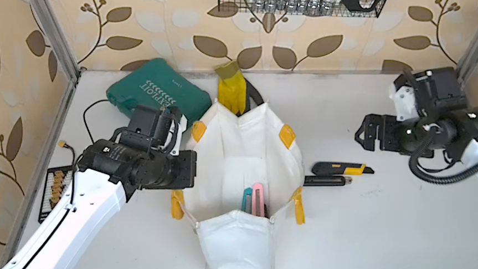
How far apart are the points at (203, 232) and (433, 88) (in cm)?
44.7
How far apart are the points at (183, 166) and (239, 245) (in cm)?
18.1
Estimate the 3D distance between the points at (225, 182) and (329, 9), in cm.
46.8
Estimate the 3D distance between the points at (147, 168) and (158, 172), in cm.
7.5
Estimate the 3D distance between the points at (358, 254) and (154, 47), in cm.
77.7
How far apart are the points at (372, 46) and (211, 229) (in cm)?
75.2
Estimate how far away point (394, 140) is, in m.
0.727
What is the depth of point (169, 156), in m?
0.699
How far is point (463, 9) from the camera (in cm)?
109.1
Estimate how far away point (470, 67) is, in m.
1.207
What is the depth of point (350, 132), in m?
1.090
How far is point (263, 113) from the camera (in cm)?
85.8
